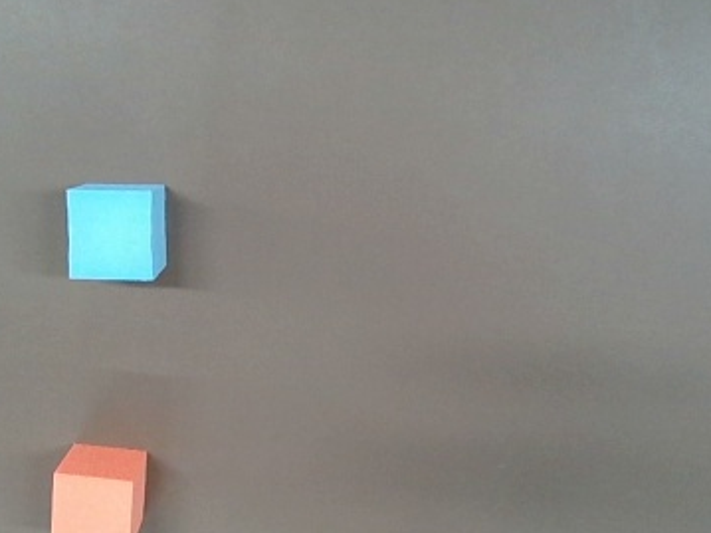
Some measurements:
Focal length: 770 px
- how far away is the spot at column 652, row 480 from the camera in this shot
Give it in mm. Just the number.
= 655
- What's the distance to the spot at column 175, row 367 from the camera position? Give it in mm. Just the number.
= 599
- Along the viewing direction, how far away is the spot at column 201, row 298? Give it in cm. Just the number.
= 59.2
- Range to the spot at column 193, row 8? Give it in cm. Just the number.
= 55.6
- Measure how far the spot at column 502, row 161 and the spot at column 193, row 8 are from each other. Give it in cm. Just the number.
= 25.3
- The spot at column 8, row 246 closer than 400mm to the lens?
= no
